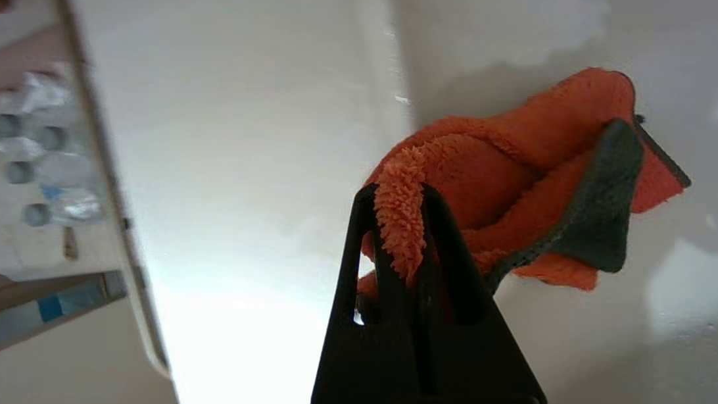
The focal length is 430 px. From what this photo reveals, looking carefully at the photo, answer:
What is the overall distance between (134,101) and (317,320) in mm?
210

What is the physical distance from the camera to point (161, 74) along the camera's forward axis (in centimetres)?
30.8

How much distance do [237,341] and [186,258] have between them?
7.3 cm

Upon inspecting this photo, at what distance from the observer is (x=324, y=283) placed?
11.13 inches

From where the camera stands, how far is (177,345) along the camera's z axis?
13.16 inches

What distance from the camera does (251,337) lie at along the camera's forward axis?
309 millimetres

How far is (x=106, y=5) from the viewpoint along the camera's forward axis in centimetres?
31.5

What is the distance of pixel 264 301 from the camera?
302mm

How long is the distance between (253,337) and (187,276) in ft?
0.227

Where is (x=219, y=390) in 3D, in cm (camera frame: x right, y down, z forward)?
(-10.8, 14.6, 32.5)

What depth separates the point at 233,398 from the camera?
321 mm

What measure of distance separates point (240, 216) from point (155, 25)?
5.80 inches

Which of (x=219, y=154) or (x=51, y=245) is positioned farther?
(x=51, y=245)

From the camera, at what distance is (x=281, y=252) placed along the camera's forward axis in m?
0.293

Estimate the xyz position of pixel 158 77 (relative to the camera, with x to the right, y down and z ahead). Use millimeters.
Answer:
(-145, -89, 309)

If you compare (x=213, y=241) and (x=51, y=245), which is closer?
(x=213, y=241)
